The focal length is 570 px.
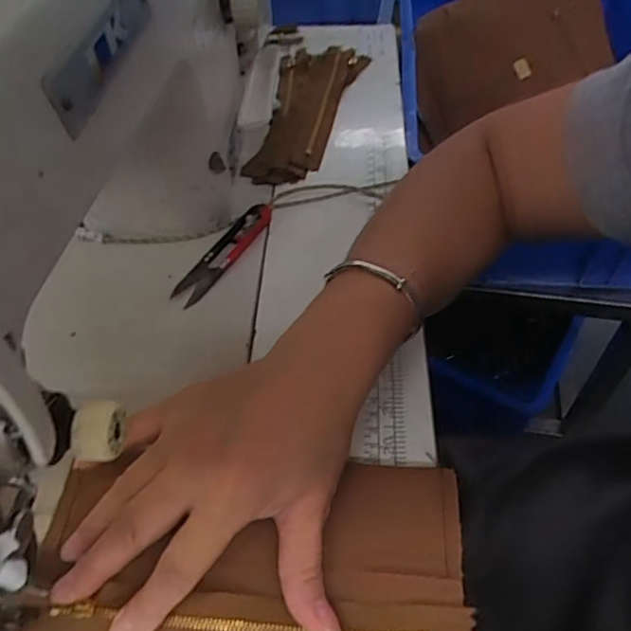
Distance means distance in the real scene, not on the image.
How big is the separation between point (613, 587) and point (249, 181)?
1.336 feet

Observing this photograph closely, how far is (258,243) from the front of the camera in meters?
0.425

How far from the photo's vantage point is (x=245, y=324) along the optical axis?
0.381 metres

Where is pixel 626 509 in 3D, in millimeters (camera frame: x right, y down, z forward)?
(239, 149, 439)

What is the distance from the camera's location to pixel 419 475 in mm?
310

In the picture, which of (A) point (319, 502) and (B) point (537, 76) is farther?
(B) point (537, 76)

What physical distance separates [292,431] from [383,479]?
0.245 ft

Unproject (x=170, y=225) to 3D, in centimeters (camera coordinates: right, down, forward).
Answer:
(-10.9, -6.8, 42.7)

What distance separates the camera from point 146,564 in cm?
27.7

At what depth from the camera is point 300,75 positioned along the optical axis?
583 mm

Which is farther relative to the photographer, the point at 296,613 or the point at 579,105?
the point at 579,105

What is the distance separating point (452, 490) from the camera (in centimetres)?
30.3

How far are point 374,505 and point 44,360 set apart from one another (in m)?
0.220

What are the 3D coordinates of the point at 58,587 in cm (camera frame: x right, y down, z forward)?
(-12.2, 12.9, 27.1)

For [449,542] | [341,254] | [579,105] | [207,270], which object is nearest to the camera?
[449,542]

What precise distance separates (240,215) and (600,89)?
0.836 feet

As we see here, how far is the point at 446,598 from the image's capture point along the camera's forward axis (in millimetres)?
265

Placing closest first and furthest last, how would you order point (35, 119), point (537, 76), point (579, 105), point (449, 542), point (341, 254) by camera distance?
point (35, 119), point (449, 542), point (579, 105), point (341, 254), point (537, 76)

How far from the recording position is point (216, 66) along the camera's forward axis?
45.3 cm

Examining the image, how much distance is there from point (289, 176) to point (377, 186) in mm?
73

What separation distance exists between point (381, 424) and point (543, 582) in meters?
0.209

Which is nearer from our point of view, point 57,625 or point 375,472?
point 57,625

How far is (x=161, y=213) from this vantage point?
41.5 centimetres
